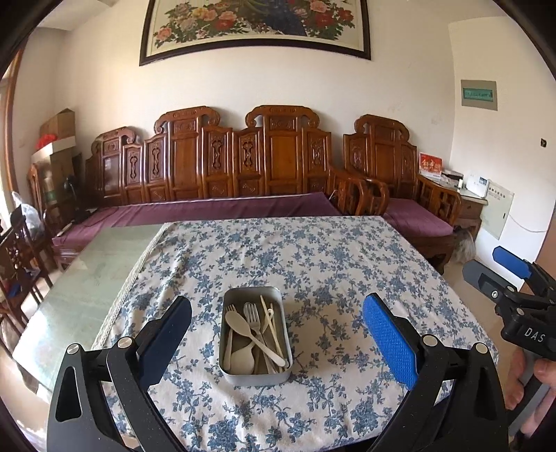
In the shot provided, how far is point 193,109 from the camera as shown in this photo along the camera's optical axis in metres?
1.245

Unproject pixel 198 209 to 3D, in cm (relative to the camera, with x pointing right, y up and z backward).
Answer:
(-49.2, 16.8, -126.8)

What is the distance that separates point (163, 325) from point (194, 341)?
14.42 inches

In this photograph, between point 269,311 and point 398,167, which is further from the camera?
point 398,167

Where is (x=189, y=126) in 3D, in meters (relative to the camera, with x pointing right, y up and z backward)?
(-0.628, 0.789, -1.292)

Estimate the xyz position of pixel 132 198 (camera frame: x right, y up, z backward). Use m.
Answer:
(-1.157, 0.308, -1.397)

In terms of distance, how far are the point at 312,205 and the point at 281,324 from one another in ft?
3.203

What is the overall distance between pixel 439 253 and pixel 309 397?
1.334m

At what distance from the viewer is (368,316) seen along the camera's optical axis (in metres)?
0.106

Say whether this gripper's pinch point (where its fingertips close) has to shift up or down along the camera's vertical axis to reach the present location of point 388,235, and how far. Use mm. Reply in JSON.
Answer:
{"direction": "up", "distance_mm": 41}

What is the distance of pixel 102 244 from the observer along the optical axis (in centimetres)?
68.4

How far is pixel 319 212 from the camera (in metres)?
1.220

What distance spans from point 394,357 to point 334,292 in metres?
0.466

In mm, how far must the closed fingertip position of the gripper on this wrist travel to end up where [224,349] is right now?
294

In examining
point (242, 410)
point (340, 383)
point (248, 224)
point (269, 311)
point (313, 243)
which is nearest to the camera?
point (242, 410)

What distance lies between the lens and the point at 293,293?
0.519m

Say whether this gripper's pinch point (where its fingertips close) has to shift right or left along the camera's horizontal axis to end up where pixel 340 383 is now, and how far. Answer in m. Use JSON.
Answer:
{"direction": "right", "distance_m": 0.112}

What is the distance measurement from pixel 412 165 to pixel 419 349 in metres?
1.898

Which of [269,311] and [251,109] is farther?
[251,109]

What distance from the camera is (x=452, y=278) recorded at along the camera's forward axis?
3.950 ft

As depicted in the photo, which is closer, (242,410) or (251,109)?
(242,410)

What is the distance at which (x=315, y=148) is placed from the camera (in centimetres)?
141.8

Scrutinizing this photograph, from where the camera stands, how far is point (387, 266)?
0.606m

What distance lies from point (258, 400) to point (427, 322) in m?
0.427

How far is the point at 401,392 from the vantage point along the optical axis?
0.266 meters

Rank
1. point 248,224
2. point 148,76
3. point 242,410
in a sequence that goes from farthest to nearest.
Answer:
point 148,76, point 248,224, point 242,410

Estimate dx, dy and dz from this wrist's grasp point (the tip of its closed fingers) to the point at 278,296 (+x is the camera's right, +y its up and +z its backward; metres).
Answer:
(0.003, -0.094, -0.322)
